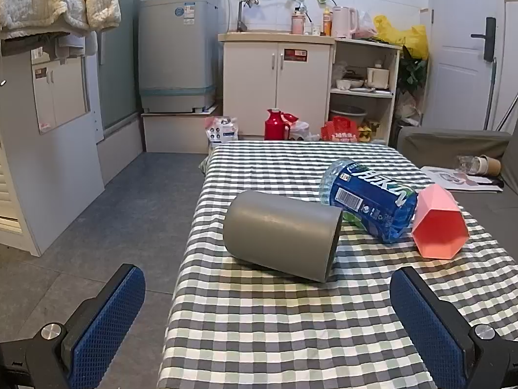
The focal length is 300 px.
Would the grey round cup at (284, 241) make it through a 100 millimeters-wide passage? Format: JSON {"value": true}
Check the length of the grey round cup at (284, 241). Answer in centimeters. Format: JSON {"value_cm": 10.4}
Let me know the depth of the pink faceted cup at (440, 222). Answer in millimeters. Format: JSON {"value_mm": 287}
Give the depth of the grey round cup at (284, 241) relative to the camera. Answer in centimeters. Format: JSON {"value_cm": 25.4}
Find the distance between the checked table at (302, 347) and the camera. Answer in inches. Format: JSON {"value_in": 8.1}
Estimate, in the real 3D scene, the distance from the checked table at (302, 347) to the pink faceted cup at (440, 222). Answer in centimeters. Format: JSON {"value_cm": 19.9}
